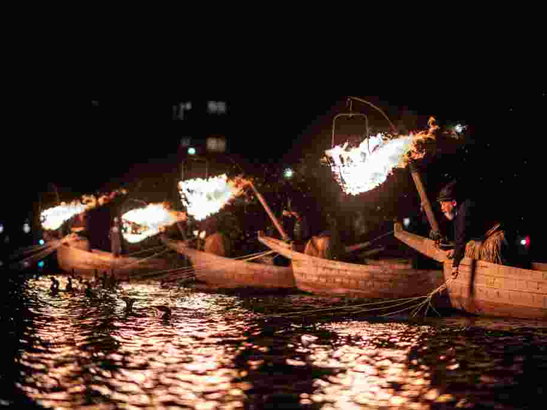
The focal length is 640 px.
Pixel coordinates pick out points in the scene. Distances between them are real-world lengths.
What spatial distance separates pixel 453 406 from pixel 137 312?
9.07m

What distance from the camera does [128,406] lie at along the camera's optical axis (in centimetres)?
710

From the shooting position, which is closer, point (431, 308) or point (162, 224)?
point (431, 308)

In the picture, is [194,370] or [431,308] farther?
[431,308]

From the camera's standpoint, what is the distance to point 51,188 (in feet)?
145

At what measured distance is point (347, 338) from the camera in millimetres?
10951

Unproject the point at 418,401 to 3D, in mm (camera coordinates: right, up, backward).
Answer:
(1613, -2196, -7151)

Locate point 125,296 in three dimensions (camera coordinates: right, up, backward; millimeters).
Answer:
(-4156, -2568, -17922)

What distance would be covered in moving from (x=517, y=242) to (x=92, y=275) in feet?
54.4

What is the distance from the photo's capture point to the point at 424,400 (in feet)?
23.7

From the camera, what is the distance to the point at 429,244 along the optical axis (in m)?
13.7

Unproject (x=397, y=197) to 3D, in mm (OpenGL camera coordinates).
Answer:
(4782, 277, -24671)

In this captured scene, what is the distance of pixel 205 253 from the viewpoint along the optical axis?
20468 mm

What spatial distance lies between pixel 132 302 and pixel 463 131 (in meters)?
10.2

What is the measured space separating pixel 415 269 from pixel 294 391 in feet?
25.7

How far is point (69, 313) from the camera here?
14.6 meters

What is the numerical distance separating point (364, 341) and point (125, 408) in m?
4.78

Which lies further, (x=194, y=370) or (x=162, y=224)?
(x=162, y=224)

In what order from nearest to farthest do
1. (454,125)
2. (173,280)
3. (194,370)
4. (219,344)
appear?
1. (194,370)
2. (219,344)
3. (454,125)
4. (173,280)

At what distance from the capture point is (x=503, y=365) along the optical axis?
28.9 ft

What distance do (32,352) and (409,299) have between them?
283 inches

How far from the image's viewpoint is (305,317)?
13.3 meters

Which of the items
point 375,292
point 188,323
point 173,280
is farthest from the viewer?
point 173,280
